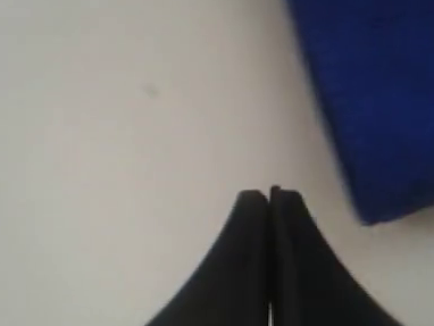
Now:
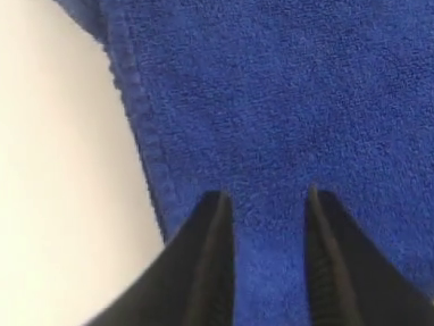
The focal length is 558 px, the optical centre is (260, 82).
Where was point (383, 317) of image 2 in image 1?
on the gripper
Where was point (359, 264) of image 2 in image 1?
on the gripper
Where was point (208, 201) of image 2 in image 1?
on the gripper
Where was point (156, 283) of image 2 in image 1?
on the gripper
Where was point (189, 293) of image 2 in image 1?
on the gripper
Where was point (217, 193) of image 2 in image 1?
on the gripper
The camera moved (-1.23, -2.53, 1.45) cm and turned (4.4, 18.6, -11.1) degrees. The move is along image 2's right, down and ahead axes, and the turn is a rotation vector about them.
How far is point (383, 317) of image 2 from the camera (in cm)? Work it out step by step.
Match in image 1: it moves with the camera, so can't triangulate
Estimated depth ≈ 7.2 cm
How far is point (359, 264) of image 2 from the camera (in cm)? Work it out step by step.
Match in image 1: it moves with the camera, so can't triangulate
Estimated depth ≈ 8.6 cm
